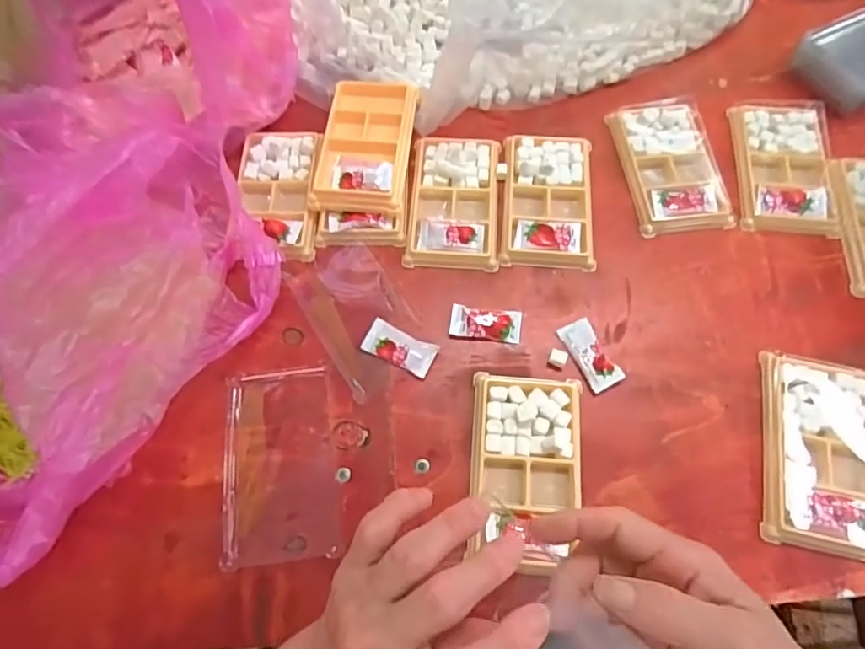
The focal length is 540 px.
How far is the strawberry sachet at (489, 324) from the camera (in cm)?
44.0
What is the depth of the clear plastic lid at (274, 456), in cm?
39.9
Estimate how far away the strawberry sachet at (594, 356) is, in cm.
42.6
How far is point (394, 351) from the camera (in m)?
0.430
